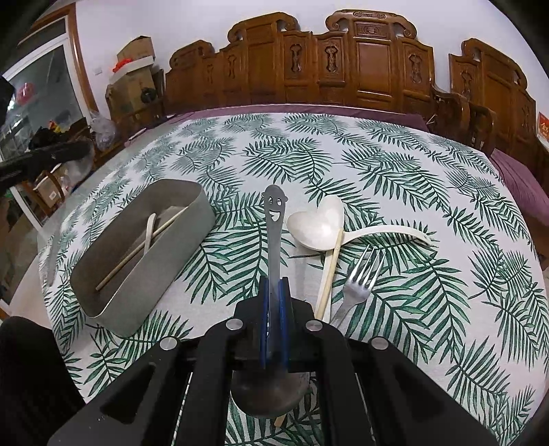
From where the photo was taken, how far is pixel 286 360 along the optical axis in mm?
67

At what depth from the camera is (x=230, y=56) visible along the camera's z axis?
3.618ft

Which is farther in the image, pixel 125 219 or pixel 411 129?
pixel 411 129

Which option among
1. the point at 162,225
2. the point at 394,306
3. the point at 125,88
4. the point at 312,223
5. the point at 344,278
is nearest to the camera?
the point at 394,306

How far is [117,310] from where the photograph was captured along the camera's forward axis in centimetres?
15.4

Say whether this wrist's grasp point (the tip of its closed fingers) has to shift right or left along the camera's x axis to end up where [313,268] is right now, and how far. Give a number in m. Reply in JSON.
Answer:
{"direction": "right", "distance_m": 0.040}

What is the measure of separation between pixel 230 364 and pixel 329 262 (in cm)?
15.9

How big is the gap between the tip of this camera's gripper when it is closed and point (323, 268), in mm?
93

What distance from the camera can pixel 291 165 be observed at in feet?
1.148

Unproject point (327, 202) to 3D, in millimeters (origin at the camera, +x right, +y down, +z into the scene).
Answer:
(64, -34, 244)

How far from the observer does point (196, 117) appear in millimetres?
1277

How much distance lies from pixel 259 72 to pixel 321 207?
133.8cm

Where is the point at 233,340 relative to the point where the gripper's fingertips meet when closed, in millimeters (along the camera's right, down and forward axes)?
(-16, 5, -57)

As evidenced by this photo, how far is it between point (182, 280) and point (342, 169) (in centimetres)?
28.9

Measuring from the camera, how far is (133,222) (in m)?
0.270

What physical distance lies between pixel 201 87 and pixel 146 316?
5.758 feet

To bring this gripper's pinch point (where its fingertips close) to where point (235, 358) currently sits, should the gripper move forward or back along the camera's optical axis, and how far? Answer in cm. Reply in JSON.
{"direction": "back", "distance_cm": 6.3}

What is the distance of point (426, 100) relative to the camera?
2.421 ft

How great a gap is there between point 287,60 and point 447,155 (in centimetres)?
113.8

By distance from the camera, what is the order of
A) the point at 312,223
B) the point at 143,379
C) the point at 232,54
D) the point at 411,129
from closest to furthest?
1. the point at 143,379
2. the point at 312,223
3. the point at 411,129
4. the point at 232,54

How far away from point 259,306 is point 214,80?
1722mm

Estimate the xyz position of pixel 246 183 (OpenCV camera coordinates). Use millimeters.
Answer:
(-43, -78, 334)

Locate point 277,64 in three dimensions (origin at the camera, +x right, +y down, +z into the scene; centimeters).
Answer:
(2.8, -105.0, 102.5)

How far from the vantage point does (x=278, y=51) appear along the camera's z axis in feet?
3.181

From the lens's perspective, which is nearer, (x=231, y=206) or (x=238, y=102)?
(x=231, y=206)

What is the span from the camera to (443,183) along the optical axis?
27.4 cm
